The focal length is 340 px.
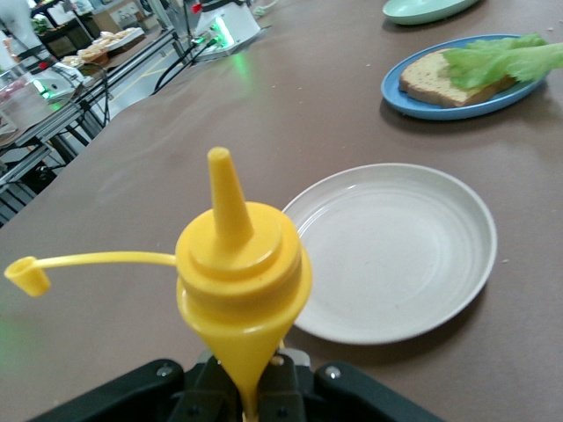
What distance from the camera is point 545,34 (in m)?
0.478

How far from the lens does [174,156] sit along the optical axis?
62.2 centimetres

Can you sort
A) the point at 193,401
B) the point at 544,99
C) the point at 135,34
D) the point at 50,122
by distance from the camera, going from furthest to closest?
the point at 135,34 > the point at 50,122 > the point at 544,99 > the point at 193,401

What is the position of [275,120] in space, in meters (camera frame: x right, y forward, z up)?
(-0.014, 0.581, 0.158)

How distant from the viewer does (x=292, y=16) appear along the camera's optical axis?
1064mm

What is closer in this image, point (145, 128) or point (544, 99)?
point (544, 99)

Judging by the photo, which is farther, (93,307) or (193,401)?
(93,307)

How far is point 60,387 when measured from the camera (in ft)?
1.077

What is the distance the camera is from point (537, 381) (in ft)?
0.670

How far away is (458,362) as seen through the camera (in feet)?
0.741

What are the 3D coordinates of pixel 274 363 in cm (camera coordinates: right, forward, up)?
(-0.3, 11.5, -5.1)

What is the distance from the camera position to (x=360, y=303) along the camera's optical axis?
0.274 metres

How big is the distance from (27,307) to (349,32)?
790 mm

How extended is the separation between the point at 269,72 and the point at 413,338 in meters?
0.669

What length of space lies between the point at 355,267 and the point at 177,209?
0.290 meters

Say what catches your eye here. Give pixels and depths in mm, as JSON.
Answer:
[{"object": "beige plate", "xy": [396, 255], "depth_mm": 296}, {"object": "yellow squeeze bottle", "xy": [242, 264], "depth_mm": 88}]

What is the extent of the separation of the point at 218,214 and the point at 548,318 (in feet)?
0.812

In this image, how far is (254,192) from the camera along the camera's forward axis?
17.68 inches
